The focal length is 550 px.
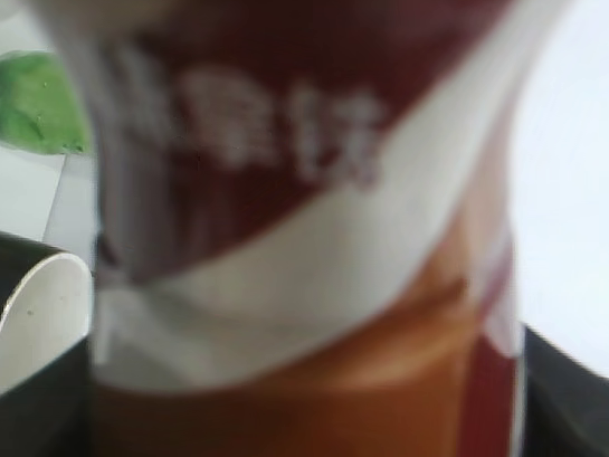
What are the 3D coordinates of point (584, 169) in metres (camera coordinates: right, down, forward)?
(0.215, -0.046, 0.418)

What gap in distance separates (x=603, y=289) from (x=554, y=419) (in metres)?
0.405

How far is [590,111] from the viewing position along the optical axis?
16.30 inches

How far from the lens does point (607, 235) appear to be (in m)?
0.418

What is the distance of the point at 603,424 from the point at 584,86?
41.0cm

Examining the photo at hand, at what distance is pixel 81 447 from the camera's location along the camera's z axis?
0.228 feet

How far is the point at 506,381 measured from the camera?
8.1 centimetres

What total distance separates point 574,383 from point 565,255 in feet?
1.258

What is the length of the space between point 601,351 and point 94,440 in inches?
17.30

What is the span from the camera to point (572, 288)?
42.6cm

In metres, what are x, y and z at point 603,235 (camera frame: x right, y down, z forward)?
(0.229, 0.005, 0.419)

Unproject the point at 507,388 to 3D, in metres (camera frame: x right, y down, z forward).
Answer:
(0.030, 0.023, 0.081)

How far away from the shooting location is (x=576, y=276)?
0.425m

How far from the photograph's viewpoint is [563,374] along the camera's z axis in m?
0.081

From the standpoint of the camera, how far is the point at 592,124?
0.414 m

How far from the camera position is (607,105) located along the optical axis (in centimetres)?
41.1
